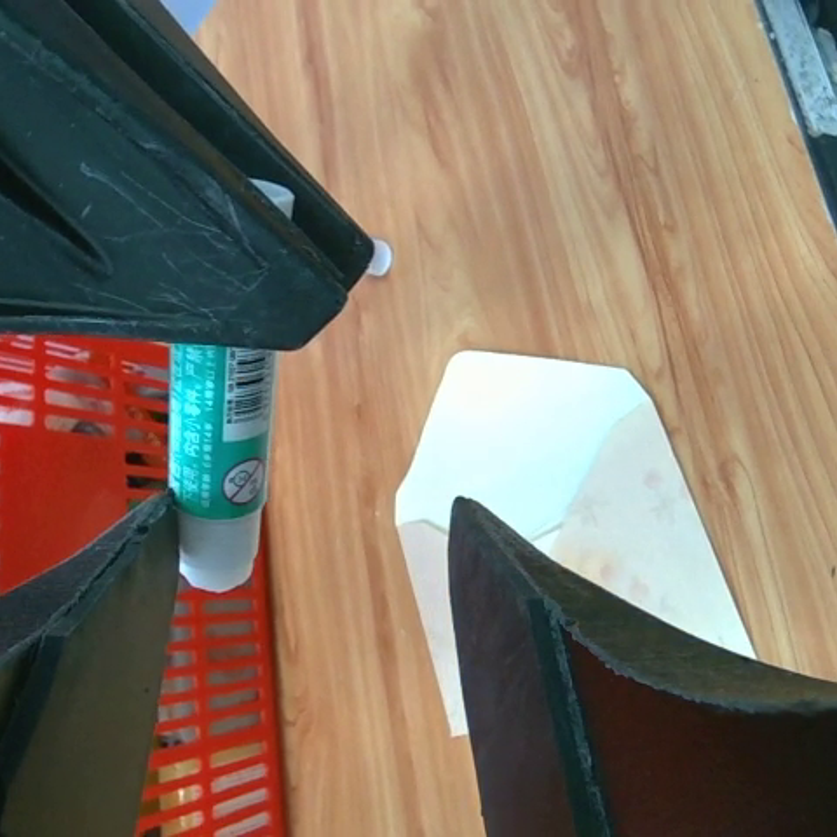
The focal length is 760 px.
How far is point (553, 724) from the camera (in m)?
0.082
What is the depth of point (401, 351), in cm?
43.5
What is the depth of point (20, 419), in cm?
42.0
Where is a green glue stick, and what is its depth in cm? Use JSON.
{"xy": [222, 379], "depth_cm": 13.0}
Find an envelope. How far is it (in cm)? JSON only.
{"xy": [544, 445], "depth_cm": 35.0}
